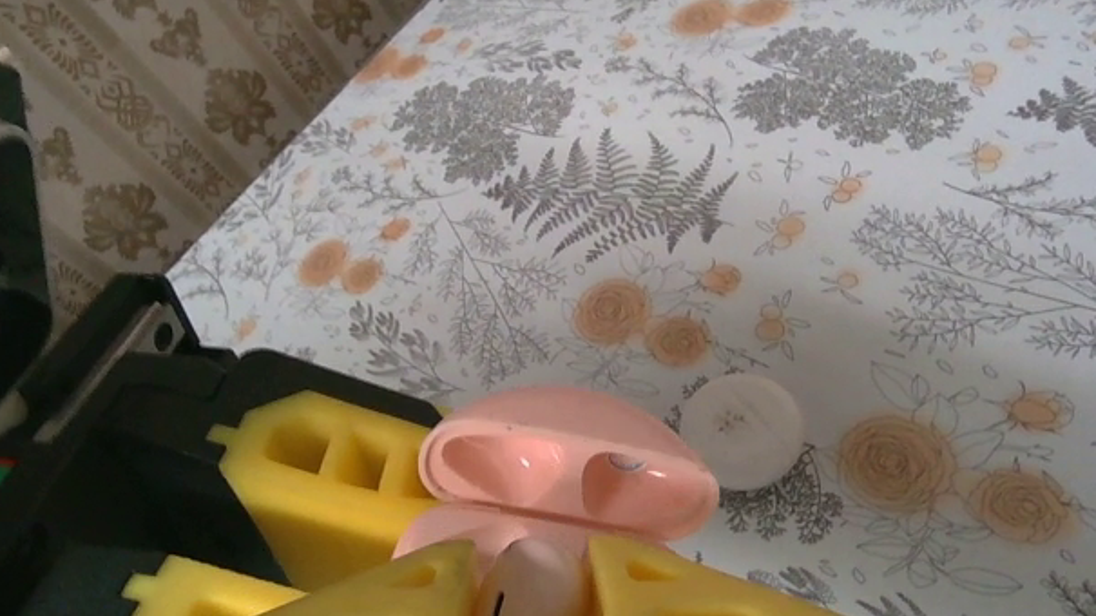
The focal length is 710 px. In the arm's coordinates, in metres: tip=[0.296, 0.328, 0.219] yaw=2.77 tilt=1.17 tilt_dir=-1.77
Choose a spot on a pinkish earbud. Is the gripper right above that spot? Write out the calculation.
Pinkish earbud: at (526, 604)
Where the gripper would land: (530, 573)
Error right in the image ≈ 0.003 m
Error up in the image ≈ -0.007 m
Image right, in the arm's axes = (cos(yaw), sin(yaw)) = (cos(2.77), sin(2.77)) = (-0.932, 0.363)
Image up, in the arm's axes = (-sin(yaw), cos(yaw)) = (-0.363, -0.932)
Move = error right × image right + error up × image up = 0.003 × (-0.932, 0.363) + (-0.007) × (-0.363, -0.932) = (0.000, 0.008) m
Goal = tip + move = (0.296, 0.328) + (0.000, 0.008) = (0.296, 0.336) m
Distance to move = √(0.000² + 0.008²) = 0.008 m
Lined up (within 0.02 m)? 0.008 < 0.02, so yes
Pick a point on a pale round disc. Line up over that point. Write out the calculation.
Pale round disc: at (743, 428)
Where the gripper would land: (530, 573)
Error right in the image ≈ 0.023 m
Error up in the image ≈ 0.109 m
Image right, in the arm's axes = (cos(yaw), sin(yaw)) = (cos(2.77), sin(2.77)) = (-0.932, 0.363)
Image up, in the arm's axes = (-sin(yaw), cos(yaw)) = (-0.363, -0.932)
Move = error right × image right + error up × image up = 0.023 × (-0.932, 0.363) + 0.109 × (-0.363, -0.932) = (-0.061, -0.093) m
Goal = tip + move = (0.296, 0.328) + (-0.061, -0.093) = (0.235, 0.235) m
Distance to move = √((-0.061)² + (-0.093)²) = 0.111 m
Already lined up (within 0.02 m)? 0.111 ≥ 0.02, so no
